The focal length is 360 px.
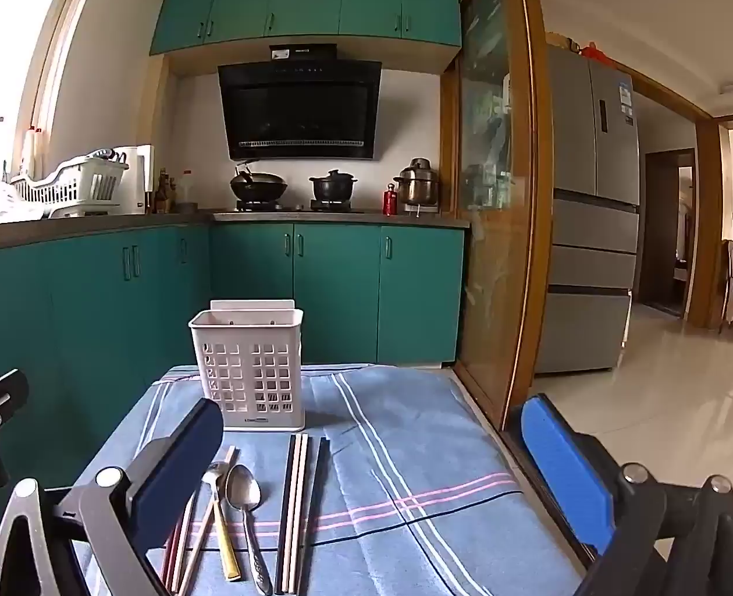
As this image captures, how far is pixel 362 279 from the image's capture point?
5.736 ft

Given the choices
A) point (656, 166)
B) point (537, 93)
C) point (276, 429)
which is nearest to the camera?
point (276, 429)

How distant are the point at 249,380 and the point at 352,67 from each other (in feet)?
5.830

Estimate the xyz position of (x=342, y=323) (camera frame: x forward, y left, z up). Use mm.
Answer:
(1789, 121, -126)

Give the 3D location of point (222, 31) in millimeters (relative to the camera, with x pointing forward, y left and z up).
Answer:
(1464, 812, 1478)

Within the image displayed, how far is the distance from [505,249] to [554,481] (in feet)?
4.497

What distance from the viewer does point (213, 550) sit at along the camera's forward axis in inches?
9.74

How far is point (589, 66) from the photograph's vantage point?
139.6 cm

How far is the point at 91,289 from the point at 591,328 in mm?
2200

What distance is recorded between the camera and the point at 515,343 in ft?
4.033

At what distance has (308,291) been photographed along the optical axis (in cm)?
174.3

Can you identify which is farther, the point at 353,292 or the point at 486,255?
the point at 353,292

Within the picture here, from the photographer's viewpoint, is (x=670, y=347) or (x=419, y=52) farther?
(x=670, y=347)

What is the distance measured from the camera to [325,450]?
0.429m

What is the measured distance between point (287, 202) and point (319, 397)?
1.750 metres

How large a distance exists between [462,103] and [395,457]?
1.993 meters

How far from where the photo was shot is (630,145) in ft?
4.905

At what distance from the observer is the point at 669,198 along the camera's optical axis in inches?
126.76

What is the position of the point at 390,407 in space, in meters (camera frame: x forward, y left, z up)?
(0.532, -0.036, -0.167)

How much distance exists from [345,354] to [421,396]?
4.213 feet

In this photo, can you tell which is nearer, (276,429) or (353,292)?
(276,429)

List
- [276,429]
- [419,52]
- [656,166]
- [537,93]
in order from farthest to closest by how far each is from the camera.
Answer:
1. [656,166]
2. [419,52]
3. [537,93]
4. [276,429]

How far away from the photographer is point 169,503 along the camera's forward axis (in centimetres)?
7.0
